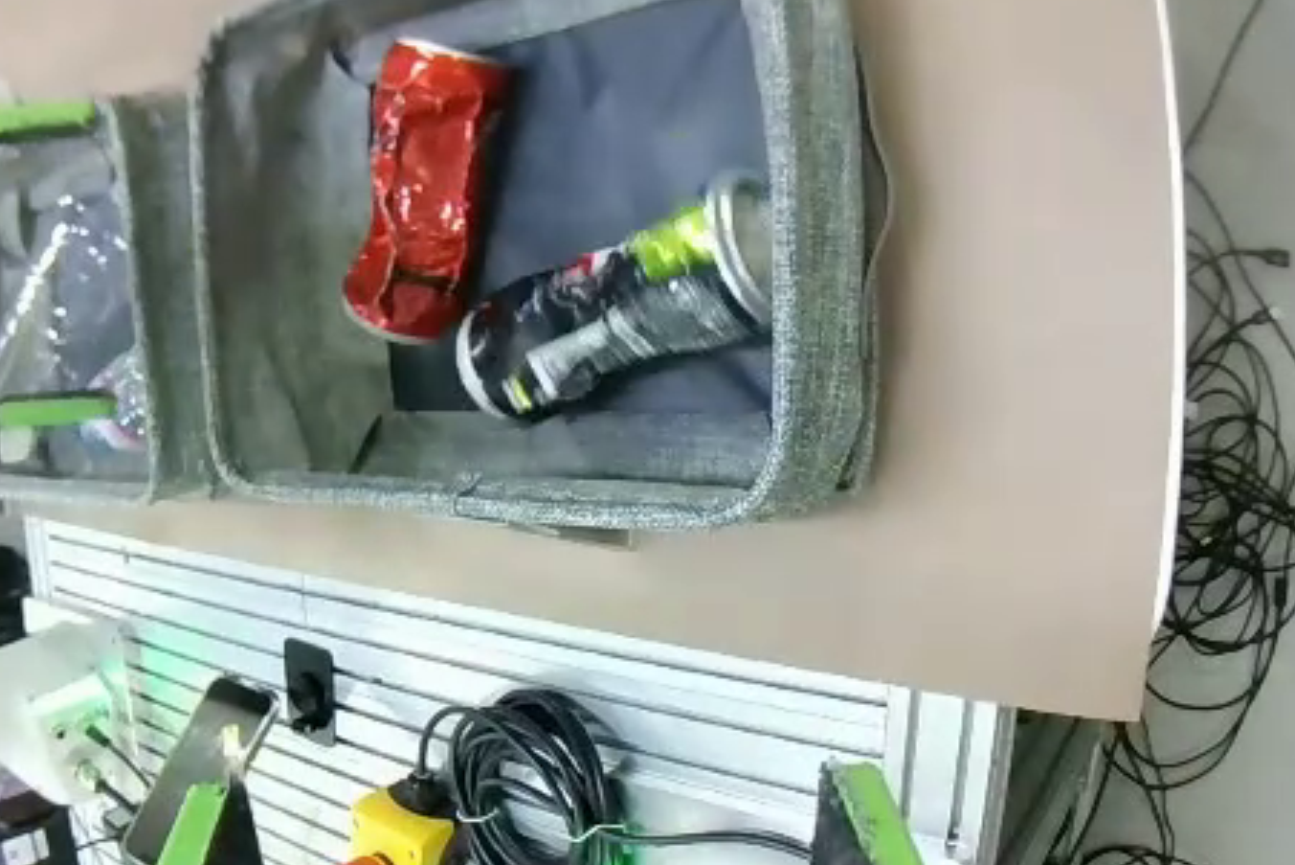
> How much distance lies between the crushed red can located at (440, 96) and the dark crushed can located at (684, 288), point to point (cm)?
13.4 cm.
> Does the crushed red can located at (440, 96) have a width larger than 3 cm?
Yep.
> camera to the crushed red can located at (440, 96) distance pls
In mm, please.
394 mm.
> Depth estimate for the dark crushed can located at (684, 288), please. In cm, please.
34.9 cm.
